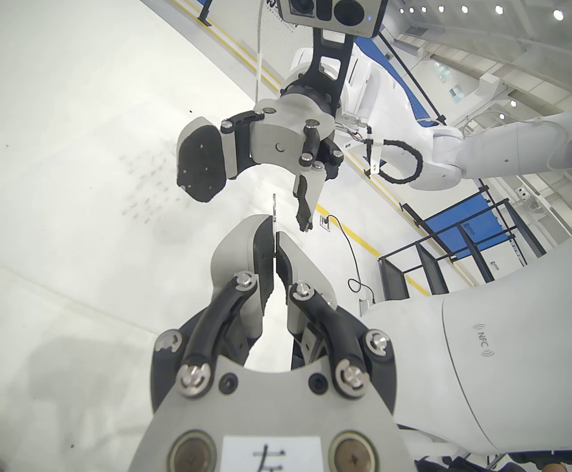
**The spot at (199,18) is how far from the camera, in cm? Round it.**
230 centimetres

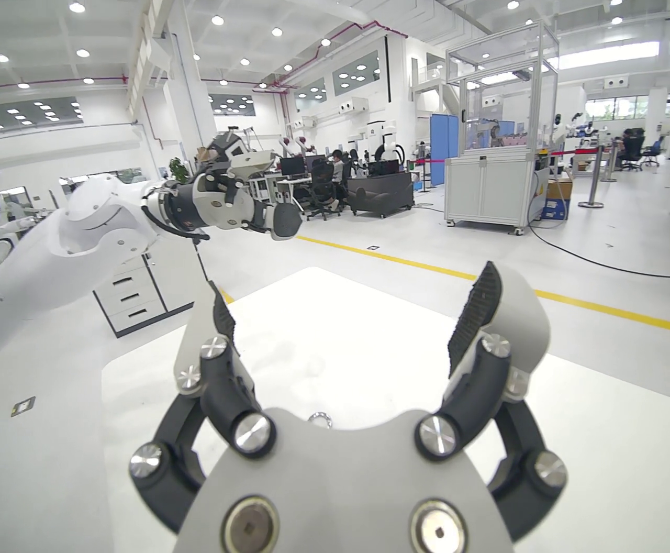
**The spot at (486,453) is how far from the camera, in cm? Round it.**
29 centimetres

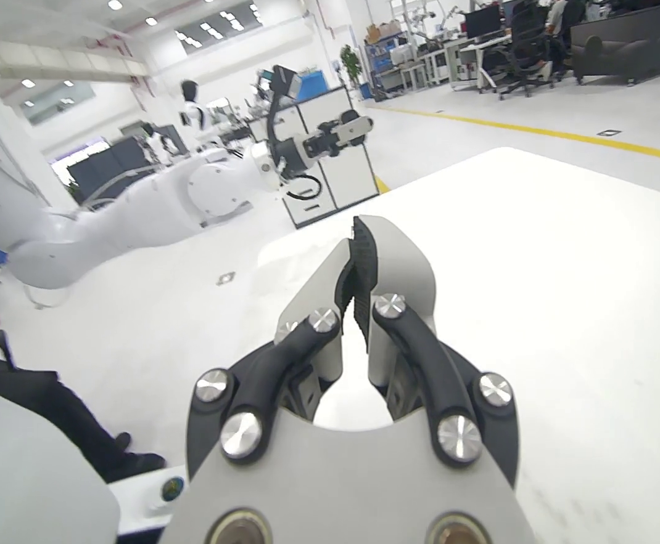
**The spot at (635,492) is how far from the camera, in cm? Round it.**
16 centimetres

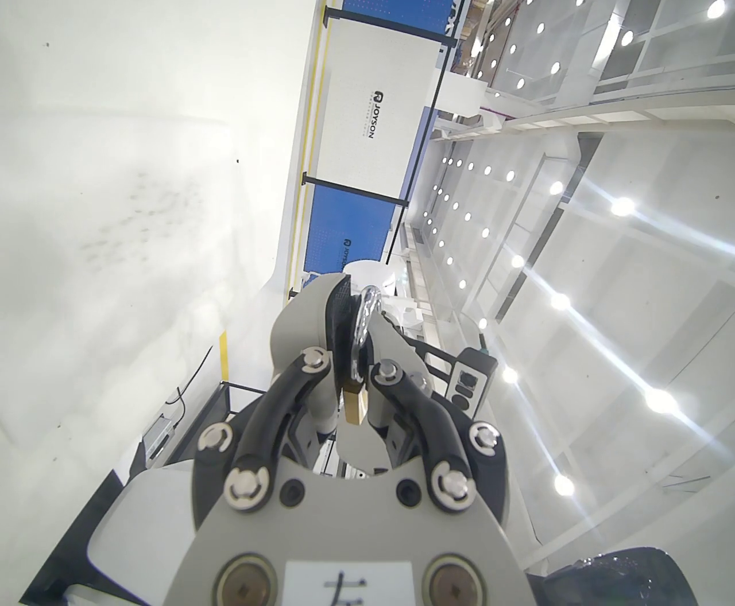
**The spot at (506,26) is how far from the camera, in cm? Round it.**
954 centimetres

